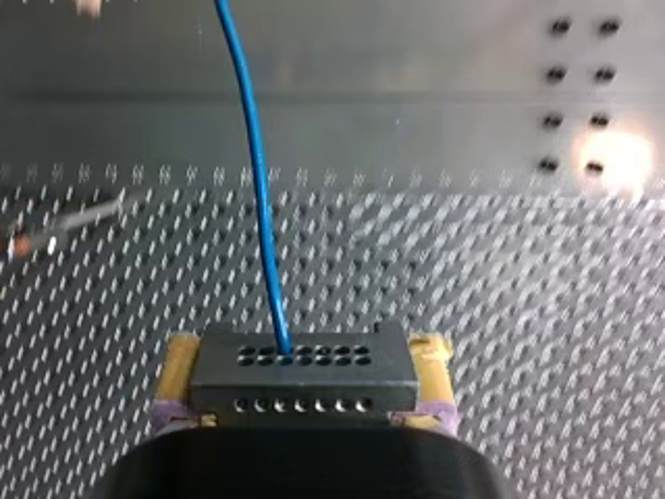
**Tell me how far into the scene the connector seen at (x=302, y=385) sits, measured from the camera. In millimetres, please.**
108

**What's the z-distance of the spot at pixel (x=580, y=358) from the camera (millimetres)?**
461

**the depth at the spot at pixel (x=580, y=281) (millimetres)?**
449

**What distance is the spot at pixel (x=366, y=25) from the camera at (millimetres)?**
422

**In this picture, how far from the camera is the spot at pixel (x=659, y=125) (millimetres)?**
425

**Please tell me the depth of the spot at pixel (x=418, y=300) as seen from the camera. In millimetres, please.**
458

**Please give distance of the spot at pixel (x=30, y=263) from the connector seen at (x=302, y=385). In millimetres, please.**
423

**How far away does the spot at pixel (x=483, y=150) sit from the point where this was shot (millimetres)?**
434

